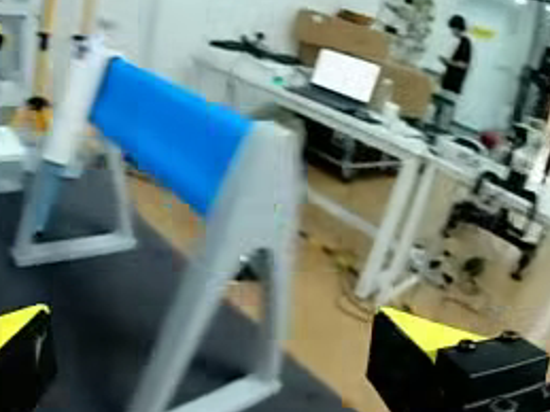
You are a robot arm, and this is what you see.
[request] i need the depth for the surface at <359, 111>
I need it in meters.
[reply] 2.03 meters.
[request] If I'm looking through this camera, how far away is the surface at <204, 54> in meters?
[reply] 2.49 meters.
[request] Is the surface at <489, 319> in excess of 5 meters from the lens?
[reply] Nope.
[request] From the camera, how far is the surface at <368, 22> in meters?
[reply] 3.85 meters.
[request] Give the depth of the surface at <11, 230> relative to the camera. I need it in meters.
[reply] 0.53 meters.
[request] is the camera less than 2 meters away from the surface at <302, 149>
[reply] Nope.
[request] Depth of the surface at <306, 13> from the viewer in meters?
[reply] 3.22 meters.
